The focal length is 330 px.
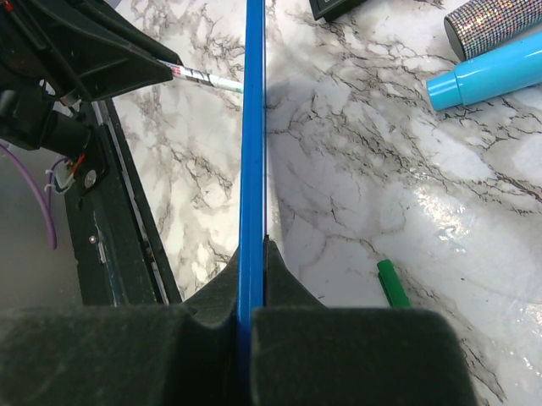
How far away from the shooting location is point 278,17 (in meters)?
0.396

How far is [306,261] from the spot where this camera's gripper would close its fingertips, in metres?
0.153

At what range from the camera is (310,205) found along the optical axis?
30.7cm

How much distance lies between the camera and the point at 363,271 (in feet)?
0.875

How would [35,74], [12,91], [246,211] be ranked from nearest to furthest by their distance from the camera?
[246,211] → [35,74] → [12,91]

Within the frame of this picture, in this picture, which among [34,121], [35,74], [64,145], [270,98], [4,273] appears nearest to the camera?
[35,74]

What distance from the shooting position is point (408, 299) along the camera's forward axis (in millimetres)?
244

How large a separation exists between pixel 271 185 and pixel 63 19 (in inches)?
8.44

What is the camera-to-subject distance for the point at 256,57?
105mm

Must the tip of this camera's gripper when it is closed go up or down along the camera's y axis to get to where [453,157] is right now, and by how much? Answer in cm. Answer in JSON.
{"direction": "up", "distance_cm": 5.6}

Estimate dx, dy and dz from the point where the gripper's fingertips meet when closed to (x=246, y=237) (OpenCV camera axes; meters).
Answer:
(-0.001, -0.012, -0.066)

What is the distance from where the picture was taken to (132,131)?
500mm

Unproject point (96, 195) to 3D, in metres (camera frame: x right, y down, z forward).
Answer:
(-0.266, -0.014, 0.497)

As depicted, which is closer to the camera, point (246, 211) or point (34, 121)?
point (246, 211)

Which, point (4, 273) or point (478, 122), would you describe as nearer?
point (478, 122)

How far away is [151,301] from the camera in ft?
1.240

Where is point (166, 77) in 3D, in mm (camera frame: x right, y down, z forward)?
(-88, -105, 271)

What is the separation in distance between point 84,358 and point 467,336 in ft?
0.823

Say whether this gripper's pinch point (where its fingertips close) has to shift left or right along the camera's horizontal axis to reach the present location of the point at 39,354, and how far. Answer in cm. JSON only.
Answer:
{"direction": "left", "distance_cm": 1.6}

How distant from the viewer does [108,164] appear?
499mm

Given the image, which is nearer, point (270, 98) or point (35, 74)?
point (35, 74)

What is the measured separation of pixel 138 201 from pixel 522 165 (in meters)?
0.418

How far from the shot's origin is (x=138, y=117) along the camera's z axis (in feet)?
1.647

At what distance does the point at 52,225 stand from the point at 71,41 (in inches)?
15.51

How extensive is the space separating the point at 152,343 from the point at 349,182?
27.4 centimetres

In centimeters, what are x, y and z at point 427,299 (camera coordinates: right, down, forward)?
(11.1, 6.8, 23.8)

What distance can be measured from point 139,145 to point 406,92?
366 millimetres
